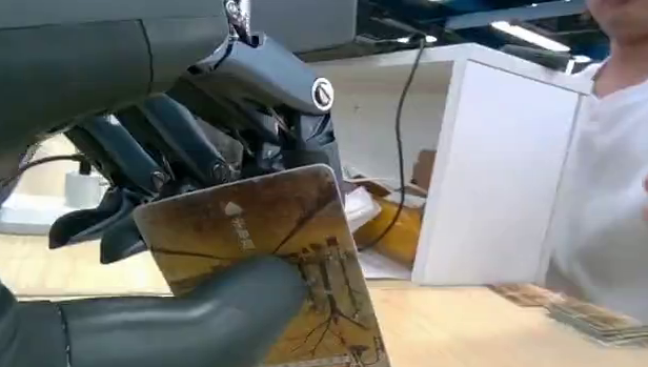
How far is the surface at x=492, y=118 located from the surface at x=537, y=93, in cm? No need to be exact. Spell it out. Seven centimetres.
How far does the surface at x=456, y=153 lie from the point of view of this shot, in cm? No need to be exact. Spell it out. Forty-five centimetres.
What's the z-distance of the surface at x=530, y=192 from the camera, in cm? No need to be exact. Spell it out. Fifty-one centimetres.
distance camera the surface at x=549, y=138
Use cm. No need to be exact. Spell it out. Fifty-one centimetres.
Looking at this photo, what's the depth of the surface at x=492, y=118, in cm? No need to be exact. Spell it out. Forty-seven centimetres.
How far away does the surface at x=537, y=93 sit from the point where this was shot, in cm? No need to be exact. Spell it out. Forty-nine centimetres.
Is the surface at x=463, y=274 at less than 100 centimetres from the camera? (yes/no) Yes.
